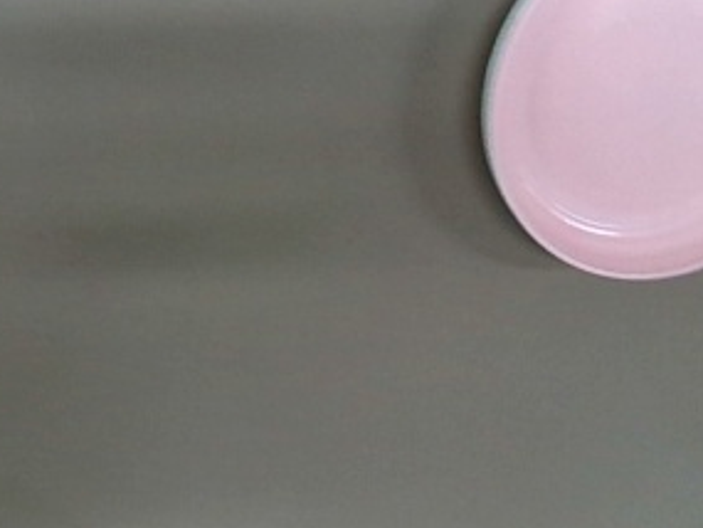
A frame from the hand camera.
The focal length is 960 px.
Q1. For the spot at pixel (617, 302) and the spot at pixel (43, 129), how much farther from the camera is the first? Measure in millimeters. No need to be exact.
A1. about 117mm

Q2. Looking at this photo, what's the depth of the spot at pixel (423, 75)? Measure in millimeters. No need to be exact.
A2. about 511mm

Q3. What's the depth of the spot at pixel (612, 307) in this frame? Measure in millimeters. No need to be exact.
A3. about 594mm

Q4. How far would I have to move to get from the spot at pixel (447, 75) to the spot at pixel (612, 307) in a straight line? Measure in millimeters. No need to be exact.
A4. about 180mm

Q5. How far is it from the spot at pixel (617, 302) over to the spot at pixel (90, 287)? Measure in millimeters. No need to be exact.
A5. about 309mm

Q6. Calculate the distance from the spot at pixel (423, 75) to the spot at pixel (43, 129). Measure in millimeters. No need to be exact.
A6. about 201mm

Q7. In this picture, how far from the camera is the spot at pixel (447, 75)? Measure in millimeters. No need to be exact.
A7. about 514mm

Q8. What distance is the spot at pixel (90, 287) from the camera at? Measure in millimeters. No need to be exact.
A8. about 516mm

